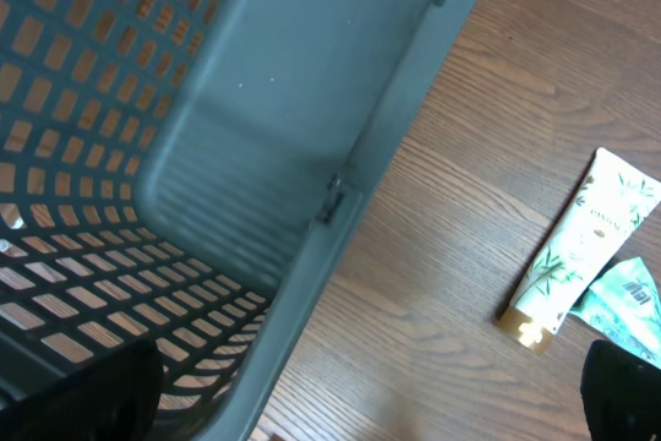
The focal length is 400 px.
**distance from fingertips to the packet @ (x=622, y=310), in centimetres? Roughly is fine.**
Something like 38 centimetres.

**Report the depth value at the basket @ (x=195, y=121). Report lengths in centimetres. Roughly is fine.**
Somewhere near 46 centimetres.

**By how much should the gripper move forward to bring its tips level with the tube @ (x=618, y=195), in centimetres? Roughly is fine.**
Approx. 29 centimetres.

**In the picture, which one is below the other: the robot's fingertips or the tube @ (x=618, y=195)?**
In the picture, the robot's fingertips are below the tube @ (x=618, y=195).

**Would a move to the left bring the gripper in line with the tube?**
No

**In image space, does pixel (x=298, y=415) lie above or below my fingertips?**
In the picture, pixel (x=298, y=415) is below the fingertips.

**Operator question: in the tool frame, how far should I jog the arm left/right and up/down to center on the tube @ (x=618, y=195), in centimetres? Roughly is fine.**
Shift 25 centimetres right and 8 centimetres down.

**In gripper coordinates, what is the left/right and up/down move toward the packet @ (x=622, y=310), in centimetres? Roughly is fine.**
It's 25 centimetres right and 17 centimetres down.

